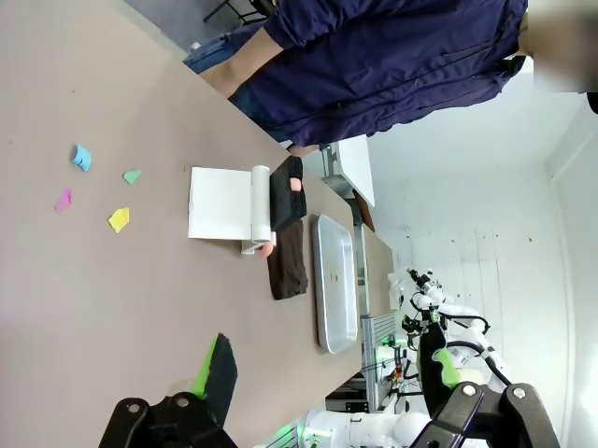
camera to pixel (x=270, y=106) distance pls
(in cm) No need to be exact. That's 73 cm.
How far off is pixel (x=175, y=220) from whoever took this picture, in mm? About 414 mm from the camera.
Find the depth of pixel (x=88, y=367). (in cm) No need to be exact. Its depth is about 26 cm.
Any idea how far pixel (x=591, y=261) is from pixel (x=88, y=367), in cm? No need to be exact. roughly 354 cm
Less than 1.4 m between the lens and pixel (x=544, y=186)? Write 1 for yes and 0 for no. 0
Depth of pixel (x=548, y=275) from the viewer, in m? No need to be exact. Somewhere near 3.04 m.
